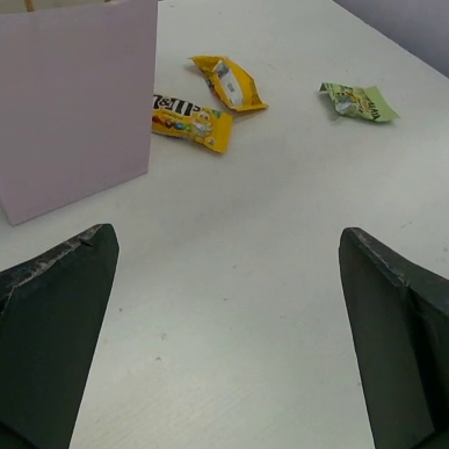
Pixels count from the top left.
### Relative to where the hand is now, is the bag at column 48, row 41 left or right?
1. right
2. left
2

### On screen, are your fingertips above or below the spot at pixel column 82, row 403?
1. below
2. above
2

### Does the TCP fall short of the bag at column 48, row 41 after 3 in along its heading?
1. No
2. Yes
2

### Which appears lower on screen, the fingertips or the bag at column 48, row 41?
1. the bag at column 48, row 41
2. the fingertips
2

